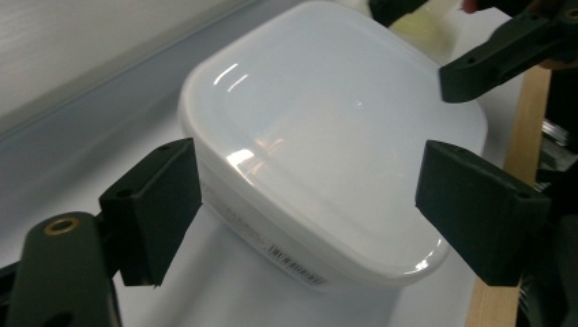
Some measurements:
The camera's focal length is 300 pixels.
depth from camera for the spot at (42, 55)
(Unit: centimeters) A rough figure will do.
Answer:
15 cm
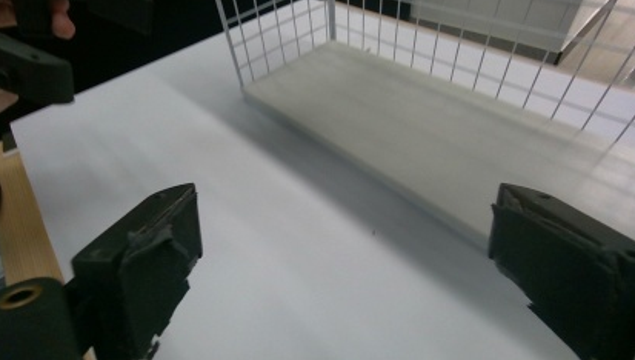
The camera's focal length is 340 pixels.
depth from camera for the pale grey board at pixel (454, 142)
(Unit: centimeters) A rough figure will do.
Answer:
29 cm
